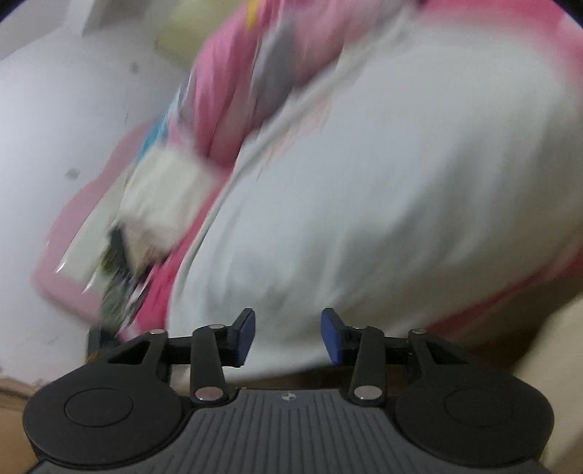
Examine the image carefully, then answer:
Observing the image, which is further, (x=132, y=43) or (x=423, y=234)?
(x=132, y=43)

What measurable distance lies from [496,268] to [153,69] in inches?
105.84

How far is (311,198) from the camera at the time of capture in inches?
7.83

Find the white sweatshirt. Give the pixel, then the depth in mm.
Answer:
(383, 182), 150 mm

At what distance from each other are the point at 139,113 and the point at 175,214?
1.609m

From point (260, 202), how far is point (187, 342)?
198mm

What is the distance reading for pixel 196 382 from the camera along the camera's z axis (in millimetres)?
61

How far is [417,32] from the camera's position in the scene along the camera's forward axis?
20.5 centimetres

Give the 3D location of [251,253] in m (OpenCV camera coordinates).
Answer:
(-0.034, 0.003, 0.238)

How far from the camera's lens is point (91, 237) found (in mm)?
1099

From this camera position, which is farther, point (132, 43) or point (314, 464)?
point (132, 43)

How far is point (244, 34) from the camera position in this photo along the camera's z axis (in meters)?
0.479

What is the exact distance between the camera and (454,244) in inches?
5.00

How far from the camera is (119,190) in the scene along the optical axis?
4.105 ft

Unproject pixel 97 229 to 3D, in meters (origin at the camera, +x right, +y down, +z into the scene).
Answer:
(-0.975, -0.102, 1.122)

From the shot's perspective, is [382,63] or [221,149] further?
[221,149]

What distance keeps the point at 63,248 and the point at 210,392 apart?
1.508 metres

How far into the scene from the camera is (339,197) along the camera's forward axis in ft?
0.573
